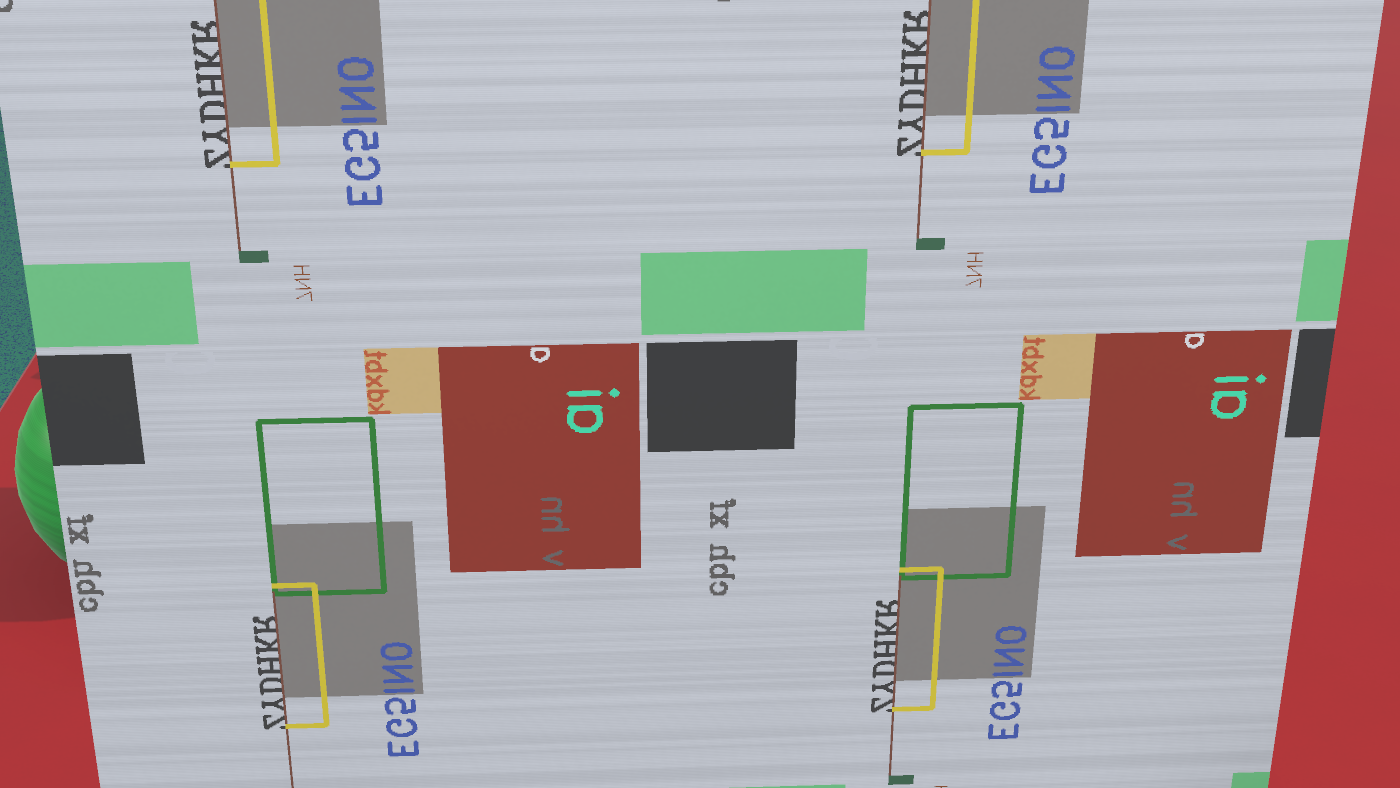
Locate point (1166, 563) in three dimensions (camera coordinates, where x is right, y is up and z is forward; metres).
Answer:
(0.077, -0.028, 0.396)

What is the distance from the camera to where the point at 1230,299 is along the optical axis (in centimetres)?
37.3

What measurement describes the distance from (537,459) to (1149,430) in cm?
9.7

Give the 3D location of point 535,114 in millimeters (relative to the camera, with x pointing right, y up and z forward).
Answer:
(-24, 41, 352)

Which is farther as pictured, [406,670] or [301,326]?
[406,670]

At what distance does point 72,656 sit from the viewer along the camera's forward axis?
0.630 metres

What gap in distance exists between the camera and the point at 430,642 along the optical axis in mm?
396

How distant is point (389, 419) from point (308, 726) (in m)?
0.061

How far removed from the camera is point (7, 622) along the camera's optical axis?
644mm

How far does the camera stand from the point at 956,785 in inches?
16.37

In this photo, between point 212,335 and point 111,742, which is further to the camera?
point 111,742

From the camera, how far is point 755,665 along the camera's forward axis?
0.401m

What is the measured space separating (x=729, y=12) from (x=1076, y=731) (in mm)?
144

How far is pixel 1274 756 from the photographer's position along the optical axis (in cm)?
59.5

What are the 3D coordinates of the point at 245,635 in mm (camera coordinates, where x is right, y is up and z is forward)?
(-74, -40, 393)

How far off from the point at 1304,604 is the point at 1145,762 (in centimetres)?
25.3

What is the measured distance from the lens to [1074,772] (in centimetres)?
41.6

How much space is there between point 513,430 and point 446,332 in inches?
0.79

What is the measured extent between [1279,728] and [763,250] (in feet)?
0.970

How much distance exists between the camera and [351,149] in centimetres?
35.3
